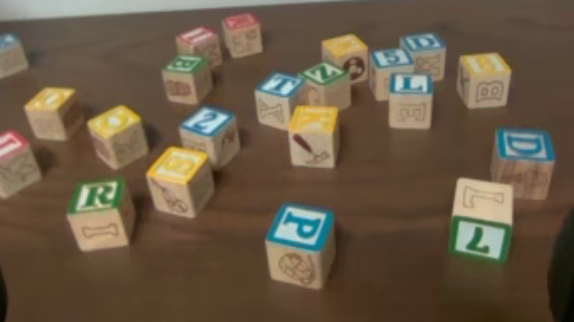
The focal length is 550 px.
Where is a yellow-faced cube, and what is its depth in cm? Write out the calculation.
Position in the image: (482, 67)
Opposite edges: (485, 54), (485, 106)
Apparent span = 106 - 54 = 52 px
Physical span ≈ 3.9 cm
Distance = focal length * physical span / apparent span = 550 * 3.9 / 52 = 41.2 cm
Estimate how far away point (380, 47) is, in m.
0.51
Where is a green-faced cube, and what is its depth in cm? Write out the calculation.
Position in the image: (101, 215)
Opposite edges: (96, 181), (106, 247)
Apparent span = sqrt((106 - 96)^2 + (247 - 181)^2) = 67 px
Physical span ≈ 4.0 cm
Distance = focal length * physical span / apparent span = 550 * 4.0 / 67 = 32.8 cm
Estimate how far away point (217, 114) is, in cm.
38.3
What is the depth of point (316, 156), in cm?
36.8
